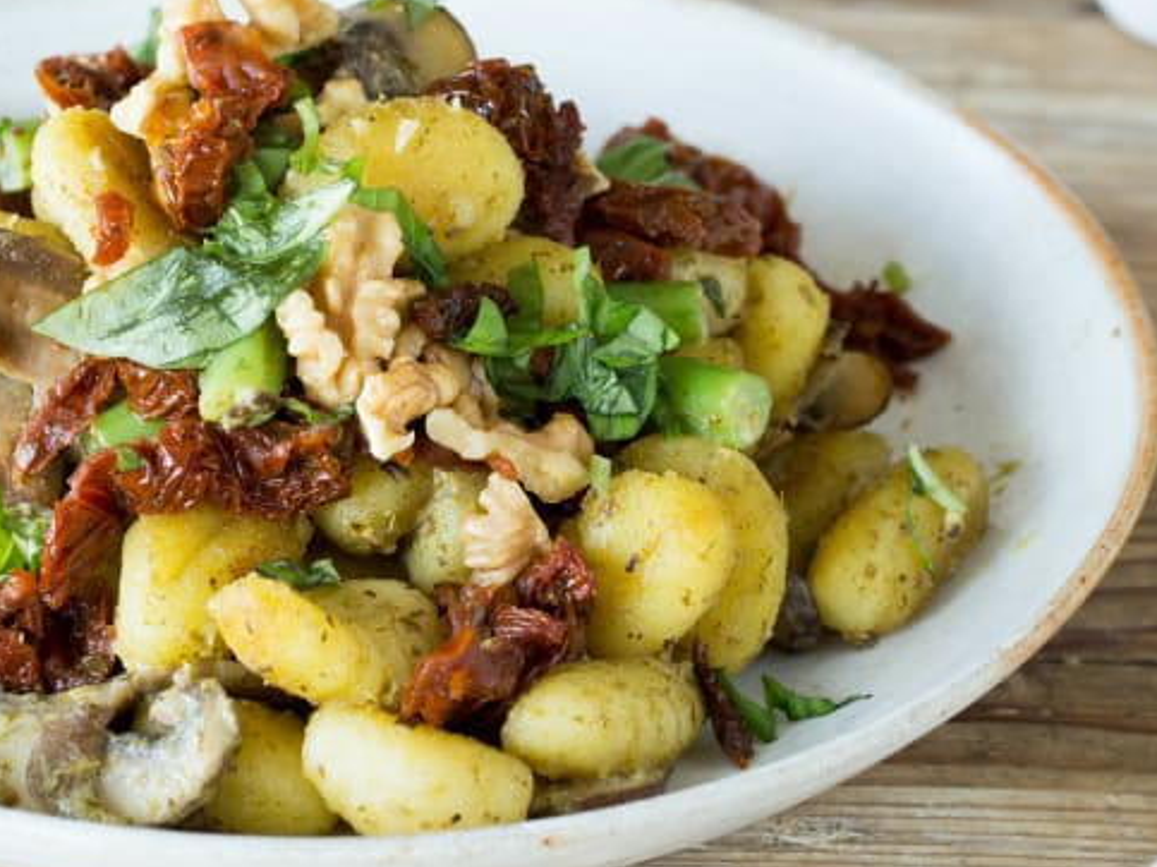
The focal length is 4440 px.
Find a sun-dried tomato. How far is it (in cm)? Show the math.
Location: (233, 468)
Opposite edges: (92, 461), (346, 468)
Apparent size = √((346 − 92)² + (468 − 461)²) = 254 px
Physical size ≈ 3.1 cm
Depth = focal length × physical size / apparent size = 4440 × 3.1 / 254 = 54.2 cm
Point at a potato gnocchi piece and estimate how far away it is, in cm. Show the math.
Location: (746, 542)
Opposite edges: (698, 439), (762, 647)
Apparent size = √((762 − 698)² + (647 − 439)²) = 218 px
Physical size ≈ 2.8 cm
Depth = focal length × physical size / apparent size = 4440 × 2.8 / 218 = 57.0 cm
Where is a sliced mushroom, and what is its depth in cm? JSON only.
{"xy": [73, 734], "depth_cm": 53.6}
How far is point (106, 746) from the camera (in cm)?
53.5
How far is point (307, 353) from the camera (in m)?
0.546
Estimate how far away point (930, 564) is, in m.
0.577
